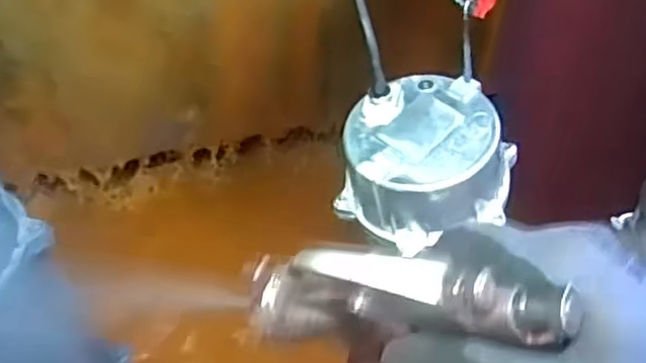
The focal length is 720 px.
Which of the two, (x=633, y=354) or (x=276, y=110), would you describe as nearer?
(x=633, y=354)

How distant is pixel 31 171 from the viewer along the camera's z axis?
1535 mm

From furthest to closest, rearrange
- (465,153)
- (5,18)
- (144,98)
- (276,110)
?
(276,110) → (144,98) → (5,18) → (465,153)

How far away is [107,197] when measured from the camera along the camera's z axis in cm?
177.5

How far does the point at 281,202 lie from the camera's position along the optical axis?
1.855m

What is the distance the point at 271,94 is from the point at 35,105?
1.627 feet

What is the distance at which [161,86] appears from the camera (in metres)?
1.447

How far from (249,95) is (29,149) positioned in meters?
0.451

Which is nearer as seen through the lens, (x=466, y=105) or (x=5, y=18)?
(x=466, y=105)

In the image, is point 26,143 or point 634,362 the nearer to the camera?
point 634,362

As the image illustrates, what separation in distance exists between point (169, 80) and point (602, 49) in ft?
3.030

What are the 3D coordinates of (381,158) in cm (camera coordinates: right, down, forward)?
(5.0, -1.9, 59.9)

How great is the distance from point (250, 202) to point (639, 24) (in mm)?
1012

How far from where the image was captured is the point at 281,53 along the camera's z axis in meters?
1.617

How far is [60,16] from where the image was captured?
1.298m

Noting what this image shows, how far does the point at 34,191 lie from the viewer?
163.7 centimetres

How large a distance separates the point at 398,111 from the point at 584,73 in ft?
3.744

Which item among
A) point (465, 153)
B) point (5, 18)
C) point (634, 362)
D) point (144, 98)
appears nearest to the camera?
point (634, 362)

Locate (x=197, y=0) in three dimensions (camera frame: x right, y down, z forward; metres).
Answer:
(-0.217, -0.324, 1.325)

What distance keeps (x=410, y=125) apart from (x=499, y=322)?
39.1 centimetres

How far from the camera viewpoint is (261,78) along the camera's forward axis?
1645mm

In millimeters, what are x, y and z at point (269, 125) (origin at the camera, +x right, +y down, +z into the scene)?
(-120, -134, 1756)

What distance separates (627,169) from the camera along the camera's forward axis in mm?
1506
